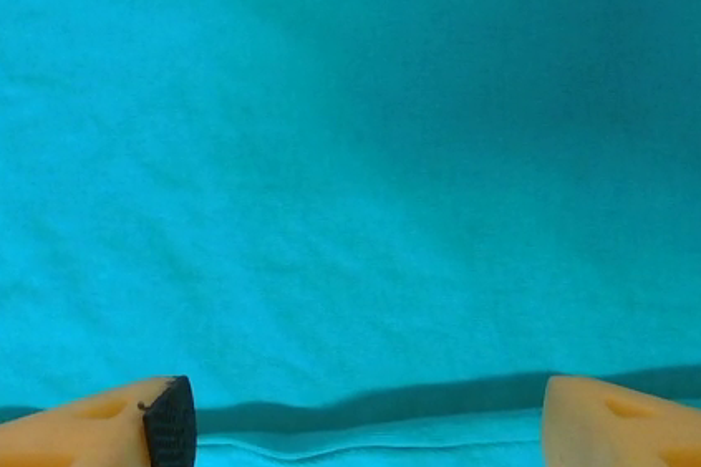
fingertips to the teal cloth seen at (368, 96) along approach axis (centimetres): 8.1
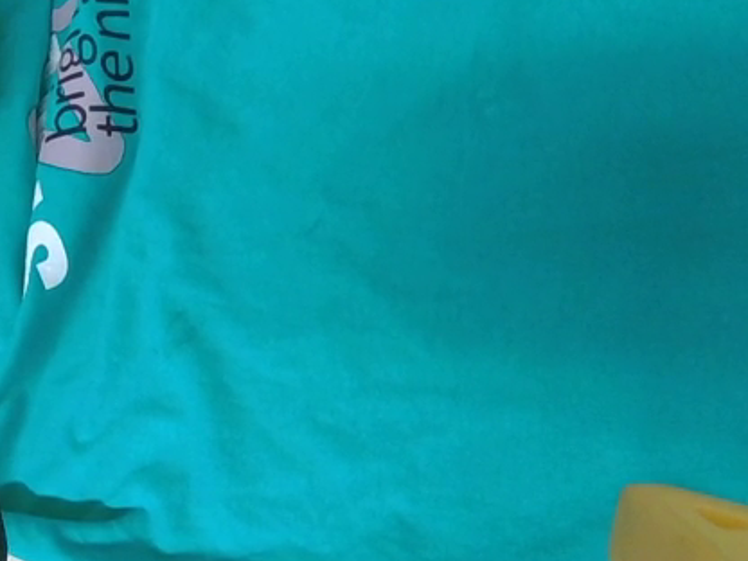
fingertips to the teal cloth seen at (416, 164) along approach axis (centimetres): 14.7
